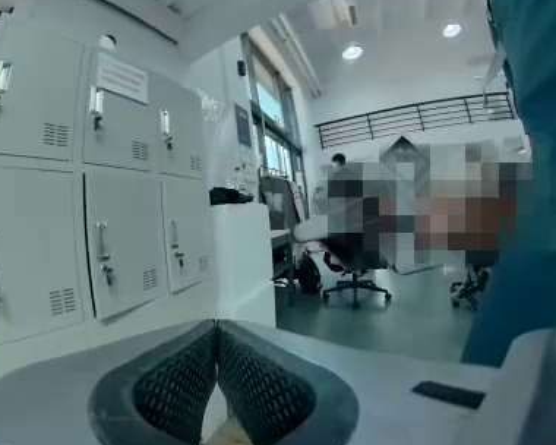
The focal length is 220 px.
The point at (268, 78) is at a depth of 4.67 m.
The point at (316, 100) is at a depth of 6.81 m.
The point at (327, 294) is at a depth of 2.49 m.
The point at (392, 212) is at a depth of 0.25 m.
The point at (245, 243) is at a depth of 1.22 m.
The point at (253, 16) is at a depth of 1.39 m.
The distance from the camera to the point at (242, 62) is 2.58 m.
